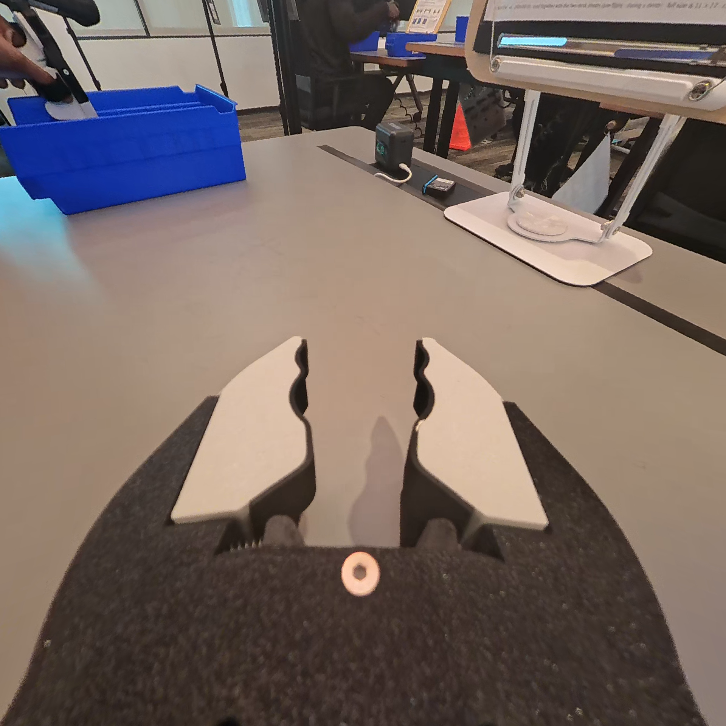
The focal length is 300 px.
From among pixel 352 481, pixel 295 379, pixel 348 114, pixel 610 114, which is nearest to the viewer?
pixel 295 379

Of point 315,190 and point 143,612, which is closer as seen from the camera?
point 143,612

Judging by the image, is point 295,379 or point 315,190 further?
point 315,190

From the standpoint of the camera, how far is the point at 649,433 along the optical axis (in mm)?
212

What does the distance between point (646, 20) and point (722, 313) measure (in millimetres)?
263

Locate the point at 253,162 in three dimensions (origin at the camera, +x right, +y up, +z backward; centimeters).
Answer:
(-21.1, 38.8, -58.9)

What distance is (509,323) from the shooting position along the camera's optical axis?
288mm

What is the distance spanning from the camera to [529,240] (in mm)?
388

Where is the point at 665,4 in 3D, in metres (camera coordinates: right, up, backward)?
(0.228, 0.270, -0.229)

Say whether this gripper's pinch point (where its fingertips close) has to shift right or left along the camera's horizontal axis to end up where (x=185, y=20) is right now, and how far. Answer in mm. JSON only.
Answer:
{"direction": "left", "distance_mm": 2024}

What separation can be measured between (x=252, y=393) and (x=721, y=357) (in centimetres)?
38.0

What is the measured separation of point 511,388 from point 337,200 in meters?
0.39

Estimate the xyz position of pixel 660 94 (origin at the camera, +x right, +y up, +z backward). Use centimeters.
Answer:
(23.3, 21.0, -23.9)

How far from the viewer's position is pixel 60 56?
0.43m

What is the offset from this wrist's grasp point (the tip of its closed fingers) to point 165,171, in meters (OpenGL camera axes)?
(-0.294, 0.275, -0.310)

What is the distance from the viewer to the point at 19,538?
16.7 centimetres

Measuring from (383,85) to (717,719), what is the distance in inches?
118.07

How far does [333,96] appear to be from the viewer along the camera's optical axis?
205.2 centimetres

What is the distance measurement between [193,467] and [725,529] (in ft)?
0.90

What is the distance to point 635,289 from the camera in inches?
12.78

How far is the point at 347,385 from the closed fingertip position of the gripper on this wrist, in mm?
99

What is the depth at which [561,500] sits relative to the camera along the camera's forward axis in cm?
6.5

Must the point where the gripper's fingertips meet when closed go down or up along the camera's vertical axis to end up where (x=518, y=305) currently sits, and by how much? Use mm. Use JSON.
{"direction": "up", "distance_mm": 48}

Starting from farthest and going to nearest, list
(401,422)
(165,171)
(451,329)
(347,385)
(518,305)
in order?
1. (165,171)
2. (518,305)
3. (451,329)
4. (347,385)
5. (401,422)

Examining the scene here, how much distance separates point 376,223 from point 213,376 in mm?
305

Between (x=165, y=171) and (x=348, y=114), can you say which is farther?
(x=348, y=114)

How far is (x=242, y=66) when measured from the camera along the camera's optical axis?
3.95 metres
